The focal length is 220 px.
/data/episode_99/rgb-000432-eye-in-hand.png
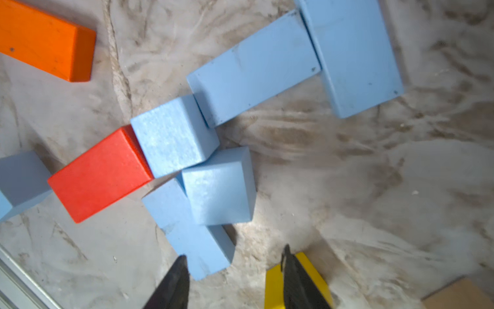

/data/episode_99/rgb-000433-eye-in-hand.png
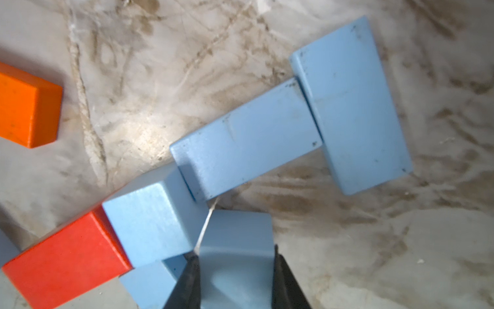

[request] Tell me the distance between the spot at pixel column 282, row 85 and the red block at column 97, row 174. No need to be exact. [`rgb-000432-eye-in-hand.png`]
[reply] approx. 104 millimeters
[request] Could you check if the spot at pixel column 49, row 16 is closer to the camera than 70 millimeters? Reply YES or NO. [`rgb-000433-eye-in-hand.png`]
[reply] NO
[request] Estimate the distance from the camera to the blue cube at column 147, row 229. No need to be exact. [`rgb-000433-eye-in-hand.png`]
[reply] approx. 88 millimeters
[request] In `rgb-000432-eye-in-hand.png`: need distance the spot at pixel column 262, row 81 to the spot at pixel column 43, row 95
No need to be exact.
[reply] approx. 144 millimeters
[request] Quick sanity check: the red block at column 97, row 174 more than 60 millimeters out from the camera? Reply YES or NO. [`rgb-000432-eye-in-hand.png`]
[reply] YES
